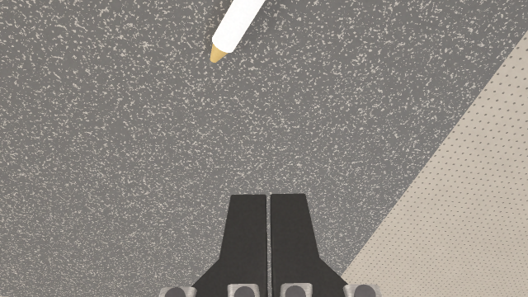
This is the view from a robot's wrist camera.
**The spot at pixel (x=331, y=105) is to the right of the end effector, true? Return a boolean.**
true

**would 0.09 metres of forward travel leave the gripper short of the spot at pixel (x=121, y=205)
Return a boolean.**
true

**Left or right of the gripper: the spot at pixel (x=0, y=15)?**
left

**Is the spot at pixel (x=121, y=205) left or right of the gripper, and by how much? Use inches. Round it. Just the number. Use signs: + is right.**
-6

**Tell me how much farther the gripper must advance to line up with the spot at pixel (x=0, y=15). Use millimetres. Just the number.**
210

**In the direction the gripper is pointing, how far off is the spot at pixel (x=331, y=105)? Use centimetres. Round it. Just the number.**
22

